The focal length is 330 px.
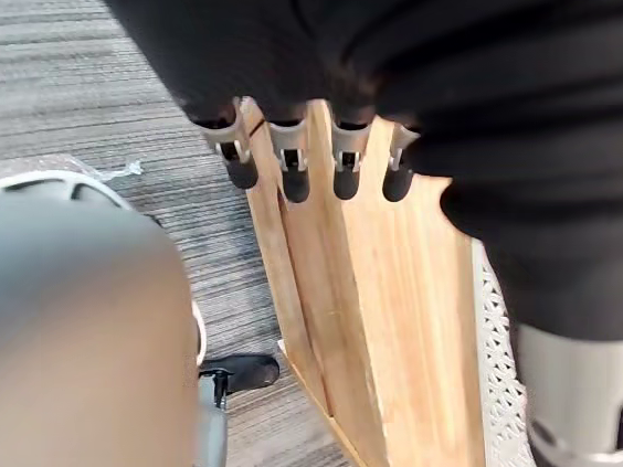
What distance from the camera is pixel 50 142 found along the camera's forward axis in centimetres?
44.9

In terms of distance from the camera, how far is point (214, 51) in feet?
0.218

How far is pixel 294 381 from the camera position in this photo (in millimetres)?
614

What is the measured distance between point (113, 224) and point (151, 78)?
42.1cm

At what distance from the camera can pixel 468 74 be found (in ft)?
0.149

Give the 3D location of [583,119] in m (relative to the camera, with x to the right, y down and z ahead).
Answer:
(0.034, -0.014, 0.039)

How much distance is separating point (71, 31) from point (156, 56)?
20.24 inches

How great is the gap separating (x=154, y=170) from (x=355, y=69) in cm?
48.9

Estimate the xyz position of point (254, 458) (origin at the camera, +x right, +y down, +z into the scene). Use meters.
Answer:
(-0.103, 0.411, 0.607)

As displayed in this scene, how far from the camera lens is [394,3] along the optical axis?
0.151 ft

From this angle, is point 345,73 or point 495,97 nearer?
point 495,97

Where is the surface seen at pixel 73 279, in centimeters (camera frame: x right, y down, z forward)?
(-8.1, 1.6, 11.8)

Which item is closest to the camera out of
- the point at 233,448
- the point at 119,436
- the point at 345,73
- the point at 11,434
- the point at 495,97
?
the point at 495,97

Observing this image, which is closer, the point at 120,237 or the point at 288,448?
the point at 120,237

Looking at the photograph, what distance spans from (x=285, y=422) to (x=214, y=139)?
24.83 inches

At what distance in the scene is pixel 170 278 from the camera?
15.6 centimetres

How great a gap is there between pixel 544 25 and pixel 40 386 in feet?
0.458

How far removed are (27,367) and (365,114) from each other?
4.69 inches

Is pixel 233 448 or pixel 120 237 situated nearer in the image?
pixel 120 237

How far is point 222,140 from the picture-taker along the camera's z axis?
11.8 centimetres

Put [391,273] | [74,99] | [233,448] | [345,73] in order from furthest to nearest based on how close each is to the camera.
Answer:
[233,448], [74,99], [391,273], [345,73]

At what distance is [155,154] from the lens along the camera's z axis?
48.7 centimetres

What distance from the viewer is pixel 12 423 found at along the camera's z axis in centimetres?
9.2
